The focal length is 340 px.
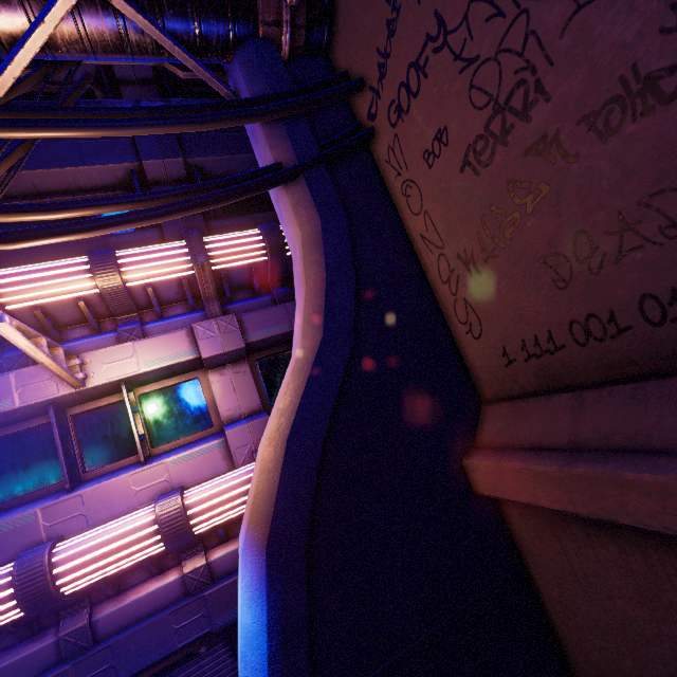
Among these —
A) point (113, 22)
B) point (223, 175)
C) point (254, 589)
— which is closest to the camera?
point (254, 589)

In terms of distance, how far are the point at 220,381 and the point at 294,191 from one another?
431 centimetres

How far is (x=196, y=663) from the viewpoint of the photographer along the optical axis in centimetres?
598

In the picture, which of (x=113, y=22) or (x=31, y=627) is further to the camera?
(x=31, y=627)

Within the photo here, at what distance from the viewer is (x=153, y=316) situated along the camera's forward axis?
7.25m

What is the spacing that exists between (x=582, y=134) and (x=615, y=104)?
0.28m

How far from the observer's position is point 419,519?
4133 millimetres

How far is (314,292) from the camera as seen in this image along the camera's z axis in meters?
4.43

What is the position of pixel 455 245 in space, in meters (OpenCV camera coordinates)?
(1.56, -1.23, 4.51)

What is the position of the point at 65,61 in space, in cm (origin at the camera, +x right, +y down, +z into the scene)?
(-408, -413, 505)

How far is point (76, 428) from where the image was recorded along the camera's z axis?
652 centimetres

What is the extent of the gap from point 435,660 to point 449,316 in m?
4.13

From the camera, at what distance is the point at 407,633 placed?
12.3ft

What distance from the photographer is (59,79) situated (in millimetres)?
8094

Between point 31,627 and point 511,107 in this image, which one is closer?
point 511,107

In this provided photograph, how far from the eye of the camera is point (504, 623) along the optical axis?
4086 mm

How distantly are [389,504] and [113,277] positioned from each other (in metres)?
6.11

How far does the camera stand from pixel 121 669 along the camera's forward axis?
207 inches

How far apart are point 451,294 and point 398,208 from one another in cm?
166

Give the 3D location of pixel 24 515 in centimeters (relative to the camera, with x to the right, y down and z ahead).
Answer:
(-502, 284, 542)

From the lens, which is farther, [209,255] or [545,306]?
[209,255]

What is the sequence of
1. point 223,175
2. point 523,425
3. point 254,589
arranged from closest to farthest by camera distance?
point 254,589
point 523,425
point 223,175

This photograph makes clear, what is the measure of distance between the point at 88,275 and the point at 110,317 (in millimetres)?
1096
